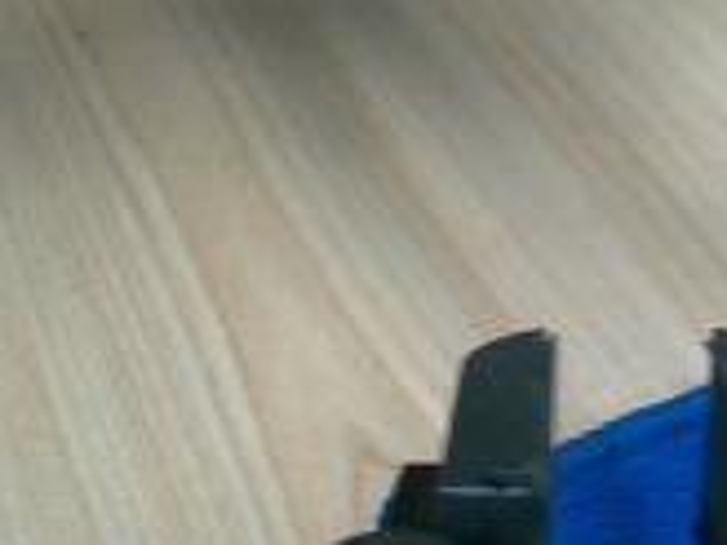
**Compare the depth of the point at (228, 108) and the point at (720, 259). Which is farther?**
Looks like the point at (228, 108).

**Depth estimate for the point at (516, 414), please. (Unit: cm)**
I'd estimate 8.3 cm.

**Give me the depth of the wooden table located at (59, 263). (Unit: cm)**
About 18.2 cm.

